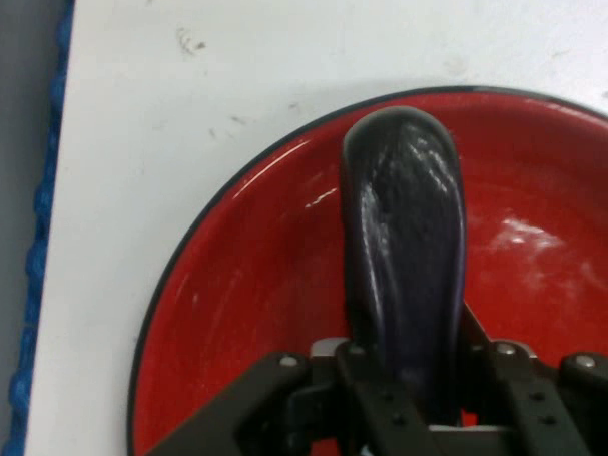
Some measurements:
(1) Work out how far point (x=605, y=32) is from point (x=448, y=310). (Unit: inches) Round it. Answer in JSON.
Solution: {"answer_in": 7}
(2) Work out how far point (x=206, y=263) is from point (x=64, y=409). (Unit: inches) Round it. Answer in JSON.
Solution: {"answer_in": 4}
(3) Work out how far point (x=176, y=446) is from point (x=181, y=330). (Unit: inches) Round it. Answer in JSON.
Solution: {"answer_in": 6}
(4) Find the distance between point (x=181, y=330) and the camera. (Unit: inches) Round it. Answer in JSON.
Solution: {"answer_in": 10}
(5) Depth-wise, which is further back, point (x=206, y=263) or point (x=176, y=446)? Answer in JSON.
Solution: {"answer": "point (x=206, y=263)"}
